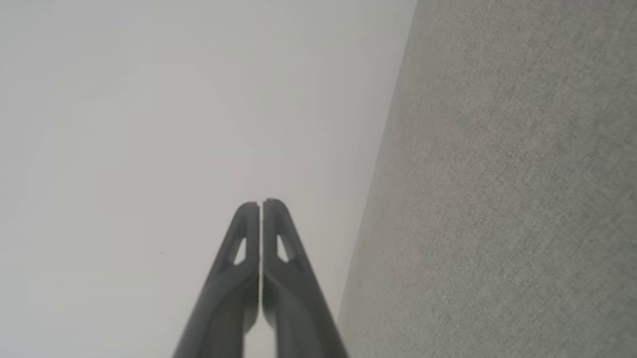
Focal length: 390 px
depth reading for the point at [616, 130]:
16.4 cm
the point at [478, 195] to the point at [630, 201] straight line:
9.5 cm
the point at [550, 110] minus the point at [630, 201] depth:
3.6 cm
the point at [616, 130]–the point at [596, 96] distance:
1.7 cm
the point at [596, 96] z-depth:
17.2 cm
